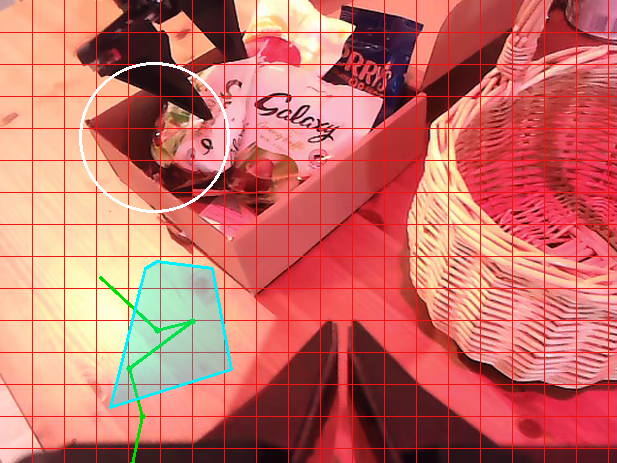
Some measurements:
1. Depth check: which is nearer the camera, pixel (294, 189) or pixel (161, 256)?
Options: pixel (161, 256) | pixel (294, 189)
pixel (294, 189)
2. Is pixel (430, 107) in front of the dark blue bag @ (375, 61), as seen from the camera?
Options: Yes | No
No
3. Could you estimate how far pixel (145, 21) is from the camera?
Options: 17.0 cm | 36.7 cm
36.7 cm
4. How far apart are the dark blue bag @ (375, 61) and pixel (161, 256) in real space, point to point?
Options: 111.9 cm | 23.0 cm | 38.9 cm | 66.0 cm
23.0 cm
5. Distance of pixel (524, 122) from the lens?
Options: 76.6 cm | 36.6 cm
36.6 cm
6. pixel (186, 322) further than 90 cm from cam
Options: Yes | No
No
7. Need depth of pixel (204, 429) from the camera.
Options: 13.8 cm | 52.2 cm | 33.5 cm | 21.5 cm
33.5 cm
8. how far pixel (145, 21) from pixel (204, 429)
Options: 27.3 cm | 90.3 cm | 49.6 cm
27.3 cm
